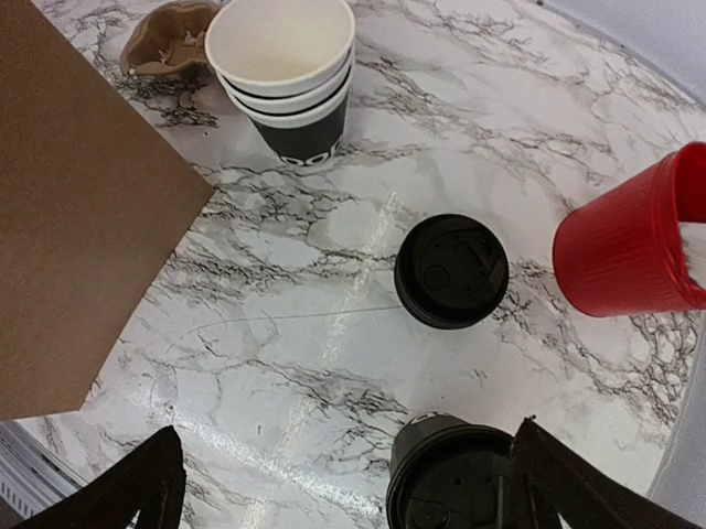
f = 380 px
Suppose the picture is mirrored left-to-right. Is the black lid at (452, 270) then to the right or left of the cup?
left
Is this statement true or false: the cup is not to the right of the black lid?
true
